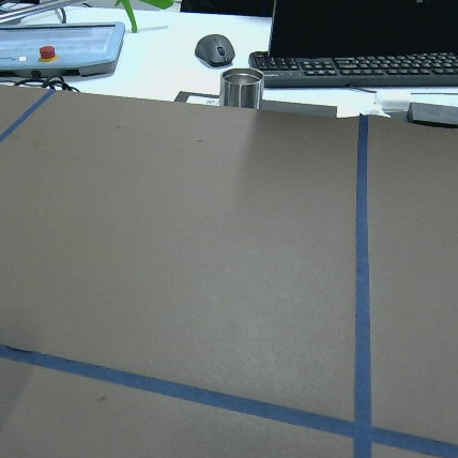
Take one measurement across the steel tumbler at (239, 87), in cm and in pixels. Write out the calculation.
True size ≈ 5.5 cm
Endpoints: (221, 86), (263, 89)
Size in the image = √((263 − 221)² + (89 − 86)²) = 42 px
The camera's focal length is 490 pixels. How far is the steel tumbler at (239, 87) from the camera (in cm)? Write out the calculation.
Depth = focal length × true size / size in the image = 490 × 5.5 / 42 = 64.2 cm
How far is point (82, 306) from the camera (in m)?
0.377
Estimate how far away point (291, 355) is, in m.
0.339
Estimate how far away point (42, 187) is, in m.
0.496
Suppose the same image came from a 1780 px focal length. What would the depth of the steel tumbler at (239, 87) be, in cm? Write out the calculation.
Depth = focal length × true size / size in the image = 1780 × 5.5 / 42 = 233.1 cm
